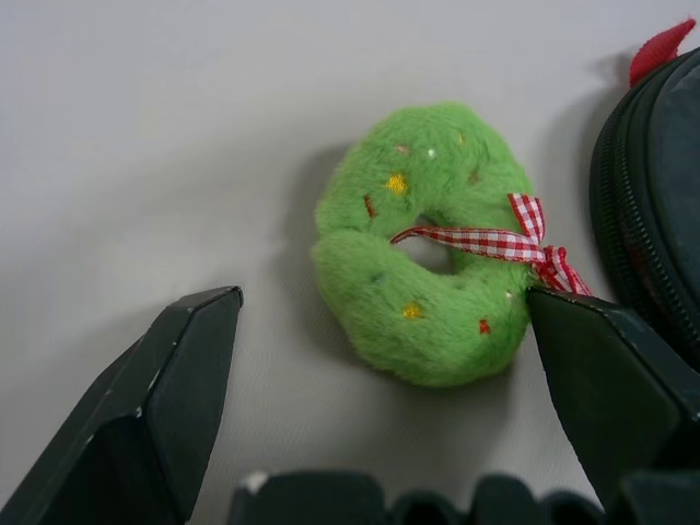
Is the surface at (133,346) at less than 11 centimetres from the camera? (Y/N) Y
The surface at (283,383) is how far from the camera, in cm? 9.9 centimetres.
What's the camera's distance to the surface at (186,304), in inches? That's 3.1 inches.
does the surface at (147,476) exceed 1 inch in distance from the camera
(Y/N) Y
